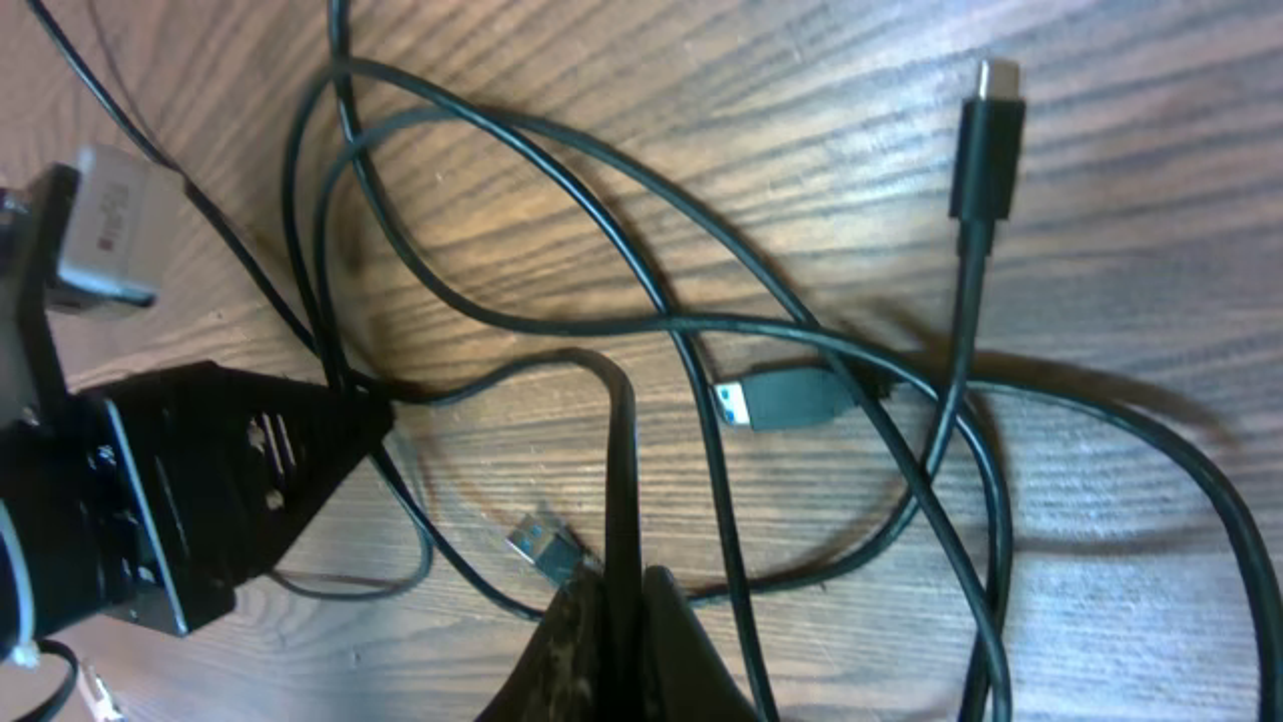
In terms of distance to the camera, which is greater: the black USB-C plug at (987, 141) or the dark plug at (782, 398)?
The dark plug is further away.
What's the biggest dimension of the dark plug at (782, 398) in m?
It measures roughly 0.039 meters.
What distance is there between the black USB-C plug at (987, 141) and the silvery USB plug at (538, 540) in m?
That's roughly 0.192 meters.
